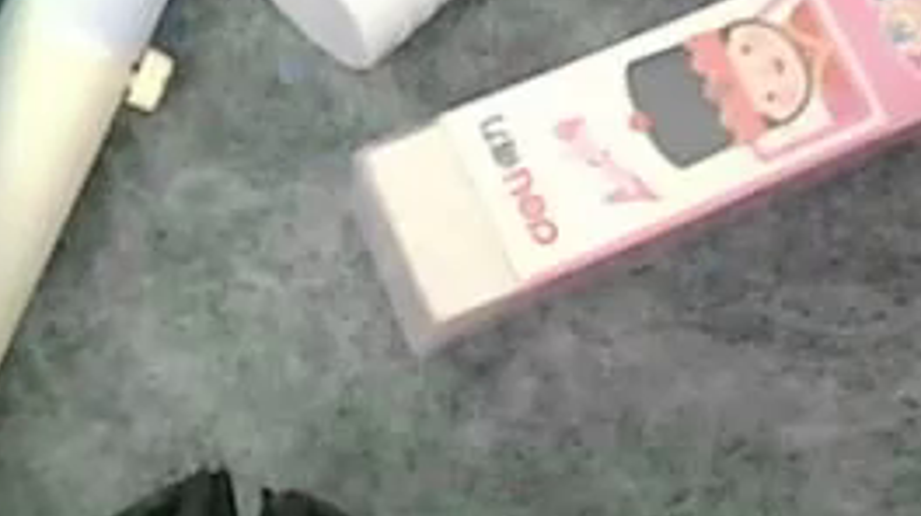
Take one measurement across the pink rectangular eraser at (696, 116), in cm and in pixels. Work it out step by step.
True size ≈ 1.6 cm
Opposite edges: (657, 29), (736, 204)
Size in the image = √((736 − 657)² + (204 − 29)²) = 192 px
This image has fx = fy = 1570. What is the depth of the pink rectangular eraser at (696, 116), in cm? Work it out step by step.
Distance from the camera = focal length × true size / size in the image = 1570 × 1.6 / 192 = 13.1 cm
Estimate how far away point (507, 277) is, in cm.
12.3
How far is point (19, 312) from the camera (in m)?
0.133
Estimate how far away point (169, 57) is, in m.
0.139
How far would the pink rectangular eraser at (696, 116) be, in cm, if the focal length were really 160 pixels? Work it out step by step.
Distance from the camera = focal length × true size / size in the image = 160 × 1.6 / 192 = 1.3 cm
